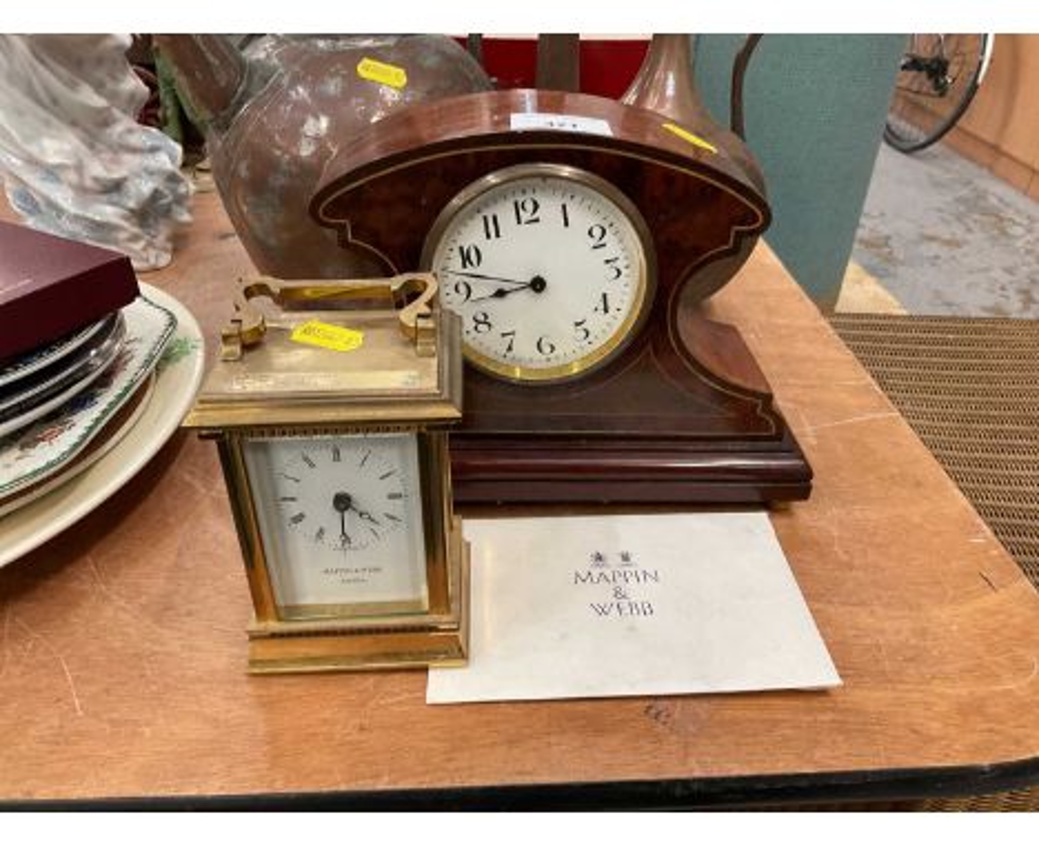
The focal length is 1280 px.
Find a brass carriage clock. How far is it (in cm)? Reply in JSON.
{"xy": [345, 473], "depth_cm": 47.0}
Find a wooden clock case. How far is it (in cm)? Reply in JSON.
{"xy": [671, 360], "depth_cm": 56.4}
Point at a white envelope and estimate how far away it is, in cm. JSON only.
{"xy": [631, 611], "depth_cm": 51.7}
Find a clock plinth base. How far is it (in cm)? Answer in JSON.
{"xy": [633, 431], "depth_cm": 57.1}
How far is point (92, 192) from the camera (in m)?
0.761
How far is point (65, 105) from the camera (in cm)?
74.3
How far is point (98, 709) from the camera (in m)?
0.483
